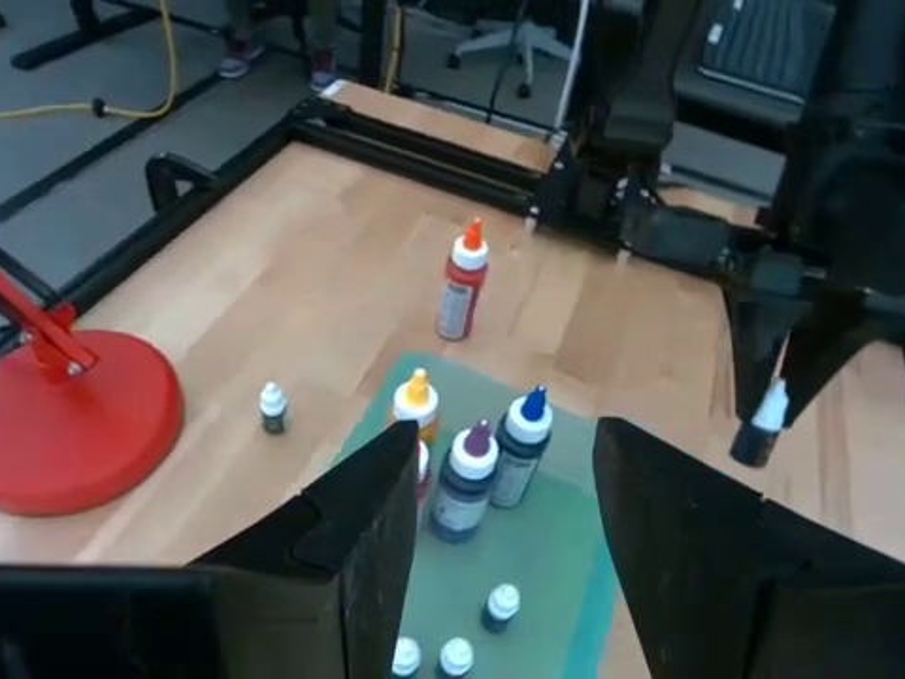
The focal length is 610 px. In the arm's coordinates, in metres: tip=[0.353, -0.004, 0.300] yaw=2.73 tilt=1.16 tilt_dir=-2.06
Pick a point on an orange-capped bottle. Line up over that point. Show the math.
Orange-capped bottle: at (462, 283)
Where the gripper would land: below the picture
Error right in the picture ≈ 0.049 m
Error up in the picture ≈ 0.331 m
Picture right, in the arm's axes = (cos(yaw), sin(yaw)) = (cos(2.73), sin(2.73)) = (-0.916, 0.400)
Picture up, in the arm's axes = (-sin(yaw), cos(yaw)) = (-0.400, -0.916)
Move = error right · picture right + error up · picture up = 0.049 · (-0.916, 0.400) + 0.331 · (-0.400, -0.916) = (-0.177, -0.284) m
Goal = tip + move = (0.353, -0.004) + (-0.177, -0.284) = (0.176, -0.288) m
Distance to move = √((-0.177)² + (-0.284)²) = 0.335 m
Lined up to begin with (within 0.02 m)? 0.335 ≥ 0.02, so no
